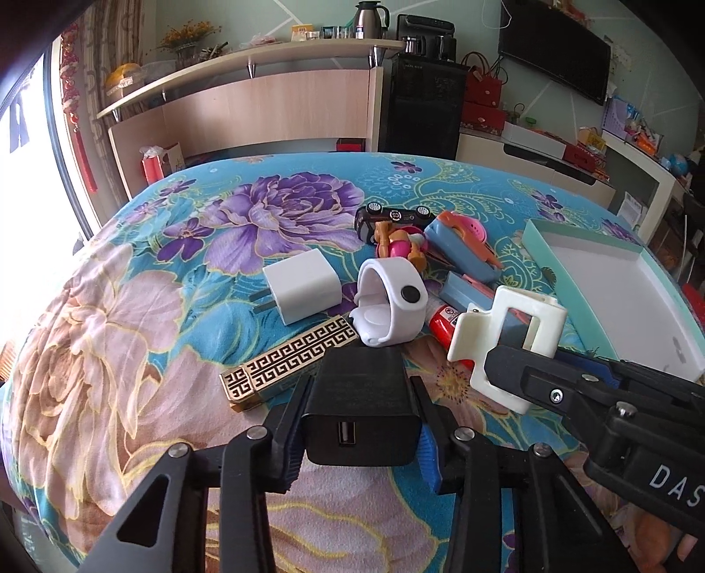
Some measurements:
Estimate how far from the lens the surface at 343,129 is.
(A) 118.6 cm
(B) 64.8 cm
A

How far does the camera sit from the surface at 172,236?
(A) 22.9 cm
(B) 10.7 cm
A

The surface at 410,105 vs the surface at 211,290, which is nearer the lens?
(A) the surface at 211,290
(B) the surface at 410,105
A

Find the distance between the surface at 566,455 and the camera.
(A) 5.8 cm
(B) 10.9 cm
B

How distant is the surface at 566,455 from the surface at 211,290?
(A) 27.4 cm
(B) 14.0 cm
A

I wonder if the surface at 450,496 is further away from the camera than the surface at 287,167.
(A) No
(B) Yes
A

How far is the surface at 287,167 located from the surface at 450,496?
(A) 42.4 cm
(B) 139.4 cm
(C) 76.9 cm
A

